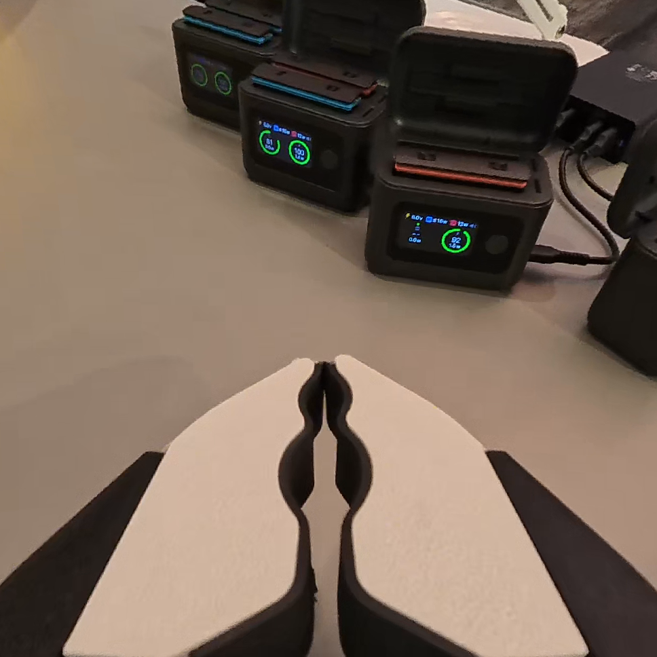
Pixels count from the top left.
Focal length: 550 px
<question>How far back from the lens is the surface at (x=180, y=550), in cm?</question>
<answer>approximately 7.3 centimetres</answer>
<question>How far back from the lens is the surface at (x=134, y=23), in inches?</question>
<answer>approximately 18.9 inches</answer>
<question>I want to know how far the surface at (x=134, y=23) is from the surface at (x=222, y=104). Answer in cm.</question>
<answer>approximately 18.7 centimetres</answer>
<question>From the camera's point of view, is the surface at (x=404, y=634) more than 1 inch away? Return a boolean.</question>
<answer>true</answer>
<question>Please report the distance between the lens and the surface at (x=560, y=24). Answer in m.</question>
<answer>approximately 0.455 metres</answer>
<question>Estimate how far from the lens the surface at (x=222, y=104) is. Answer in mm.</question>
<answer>approximately 358 millimetres</answer>
